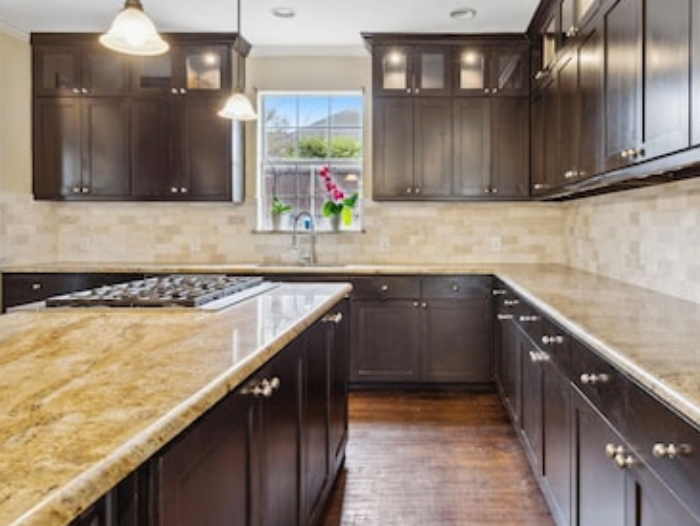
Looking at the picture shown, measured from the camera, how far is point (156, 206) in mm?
4942

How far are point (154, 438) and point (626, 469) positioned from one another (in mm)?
1087

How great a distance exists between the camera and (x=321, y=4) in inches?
147

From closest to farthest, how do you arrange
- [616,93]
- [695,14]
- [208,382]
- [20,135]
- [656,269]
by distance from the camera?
[208,382]
[695,14]
[616,93]
[656,269]
[20,135]

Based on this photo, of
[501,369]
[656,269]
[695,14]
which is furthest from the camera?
[501,369]

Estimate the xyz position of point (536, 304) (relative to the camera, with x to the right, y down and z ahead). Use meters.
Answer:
(0.81, 0.18, 2.41)

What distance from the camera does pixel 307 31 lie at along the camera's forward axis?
4294 millimetres

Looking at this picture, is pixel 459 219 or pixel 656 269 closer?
pixel 656 269

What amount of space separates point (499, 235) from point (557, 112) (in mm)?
1443

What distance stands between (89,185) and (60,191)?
0.73 ft

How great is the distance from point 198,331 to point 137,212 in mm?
3552

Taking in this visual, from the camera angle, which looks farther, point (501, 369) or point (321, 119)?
point (321, 119)

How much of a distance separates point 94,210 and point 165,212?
0.58 m

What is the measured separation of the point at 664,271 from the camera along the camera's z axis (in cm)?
242

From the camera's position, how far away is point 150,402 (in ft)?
3.47

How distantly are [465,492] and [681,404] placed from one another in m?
1.84

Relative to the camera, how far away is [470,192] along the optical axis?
4.30 meters

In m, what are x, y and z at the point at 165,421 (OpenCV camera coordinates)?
(-0.28, 0.24, 0.96)

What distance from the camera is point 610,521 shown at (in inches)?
59.4

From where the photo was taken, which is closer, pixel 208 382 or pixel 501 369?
pixel 208 382

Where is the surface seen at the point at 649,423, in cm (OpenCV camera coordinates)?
(65, 35, 119)

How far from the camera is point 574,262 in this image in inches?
159

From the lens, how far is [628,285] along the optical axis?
2808 mm
